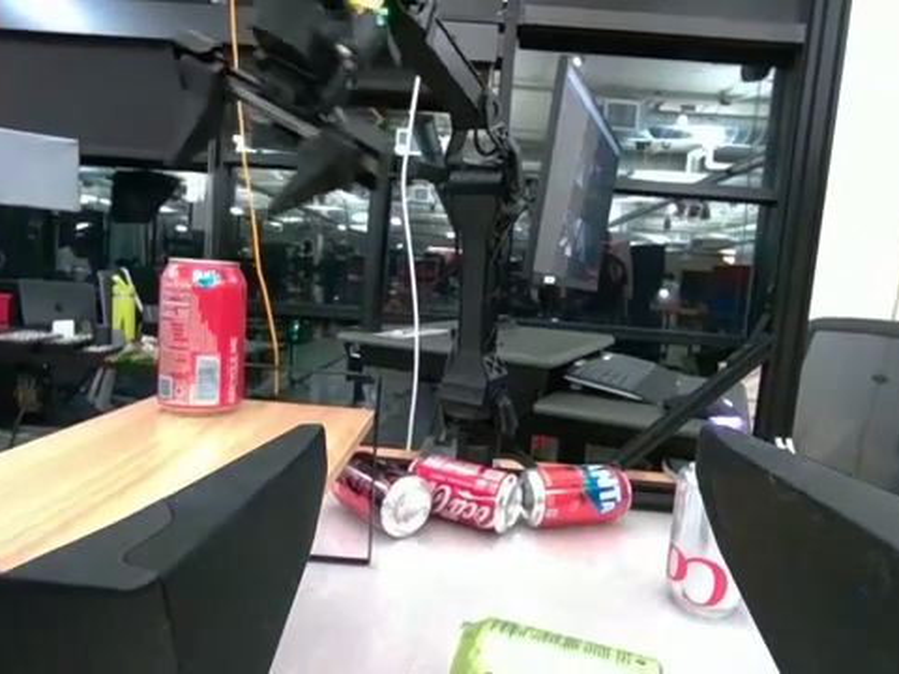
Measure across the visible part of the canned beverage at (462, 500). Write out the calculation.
True size ≈ 6.4 cm
Edges: (457, 521), (471, 463)
Size in the image = √((471 − 457)² + (521 − 463)²) = 60 px
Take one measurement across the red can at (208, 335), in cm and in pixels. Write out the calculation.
True size ≈ 6.5 cm
Edges: (158, 334), (244, 337)
Size in the image = √((244 − 158)² + (337 − 334)²) = 86 px
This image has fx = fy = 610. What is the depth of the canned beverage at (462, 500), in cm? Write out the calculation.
Depth = focal length × true size ÷ size in the image = 610 × 6.4 ÷ 60 = 65.1 cm
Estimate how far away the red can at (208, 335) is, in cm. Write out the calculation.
Depth = focal length × true size ÷ size in the image = 610 × 6.5 ÷ 86 = 46.1 cm
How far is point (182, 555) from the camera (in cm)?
6.1
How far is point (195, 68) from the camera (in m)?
0.444
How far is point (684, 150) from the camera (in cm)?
300.4
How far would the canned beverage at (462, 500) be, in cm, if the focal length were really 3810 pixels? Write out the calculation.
Depth = focal length × true size ÷ size in the image = 3810 × 6.4 ÷ 60 = 406.4 cm
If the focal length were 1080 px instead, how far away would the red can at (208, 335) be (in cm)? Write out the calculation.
Depth = focal length × true size ÷ size in the image = 1080 × 6.5 ÷ 86 = 81.6 cm
